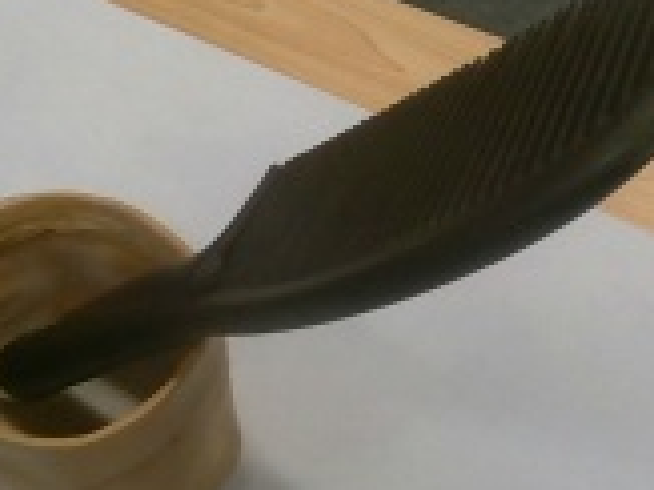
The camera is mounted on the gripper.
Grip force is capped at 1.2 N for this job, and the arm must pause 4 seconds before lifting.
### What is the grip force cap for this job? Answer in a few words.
1.2 N

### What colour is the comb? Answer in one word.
Black

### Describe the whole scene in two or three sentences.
A dark comb rests with its handle inside a tan, round-mouthed container at the lower left. The container stands on a plain white surface, and a strip of light wood grain shows behind it. The picture is slightly blurry.

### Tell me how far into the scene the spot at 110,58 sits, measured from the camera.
The depth is 0.384 m.

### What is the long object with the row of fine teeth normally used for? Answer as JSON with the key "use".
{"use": "tidying and untangling hair"}

